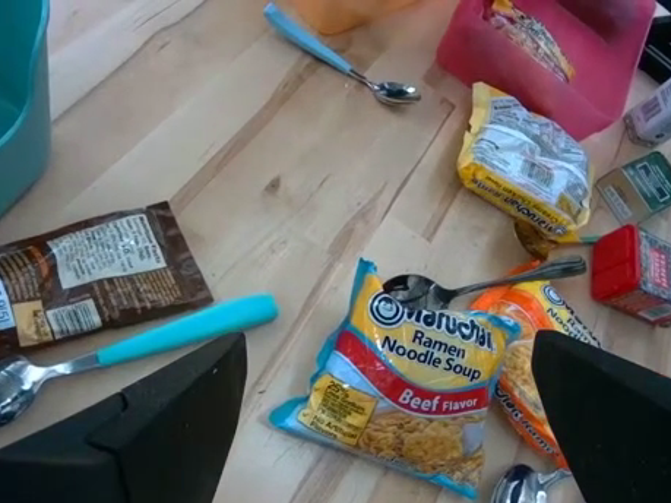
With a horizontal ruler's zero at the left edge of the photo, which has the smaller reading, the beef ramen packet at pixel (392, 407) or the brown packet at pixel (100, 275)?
the brown packet

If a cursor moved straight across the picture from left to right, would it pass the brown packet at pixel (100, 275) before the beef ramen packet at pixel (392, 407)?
yes

